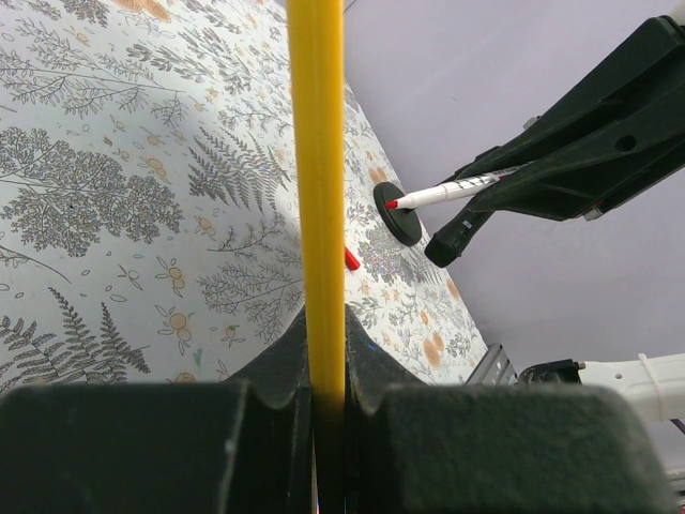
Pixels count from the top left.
Measured from the camera, point column 291, row 371 is 87 mm away.
Of the two, point column 513, row 175 and point column 476, row 352, the farther is point column 476, row 352.
Measured from the camera, point column 572, row 156 sits behind point column 619, row 451 by 187 mm.
The estimated depth of point column 619, row 77 from the camera is 214 mm.
Looking through the camera, point column 58, row 368 is about 210 mm away.
